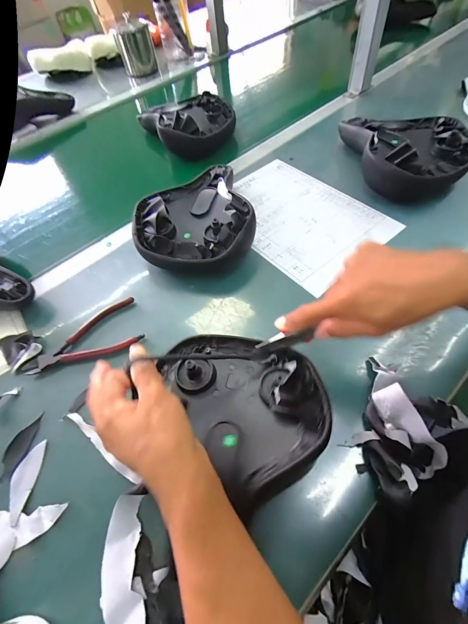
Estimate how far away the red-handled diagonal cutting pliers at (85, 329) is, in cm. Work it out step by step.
Edge pixels: (21, 371), (134, 298)
Actual size parallel to the image plane ≈ 18.1 cm
Size in the image = √((134 − 21)² + (371 − 298)²) = 135 px
Focal length ≈ 290 px
Depth = focal length × actual size / size in the image = 290 × 18.1 / 135 = 38.9 cm
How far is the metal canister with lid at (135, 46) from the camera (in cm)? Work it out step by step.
Edge pixels: (125, 14), (144, 78)
Actual size parallel to the image plane ≈ 21.4 cm
Size in the image = √((144 − 125)² + (78 − 14)²) = 67 px
Depth = focal length × actual size / size in the image = 290 × 21.4 / 67 = 92.6 cm
